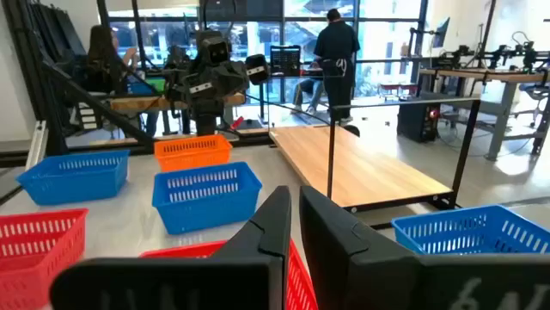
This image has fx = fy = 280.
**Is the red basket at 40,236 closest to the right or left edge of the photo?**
left

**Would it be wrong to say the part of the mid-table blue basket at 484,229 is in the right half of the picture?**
no

